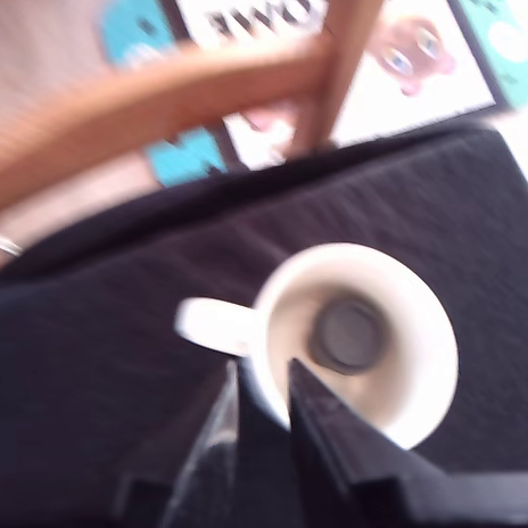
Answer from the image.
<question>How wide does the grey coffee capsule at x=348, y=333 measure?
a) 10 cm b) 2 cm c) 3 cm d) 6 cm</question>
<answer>c) 3 cm</answer>
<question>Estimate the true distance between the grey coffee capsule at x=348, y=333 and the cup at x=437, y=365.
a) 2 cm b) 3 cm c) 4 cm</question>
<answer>c) 4 cm</answer>
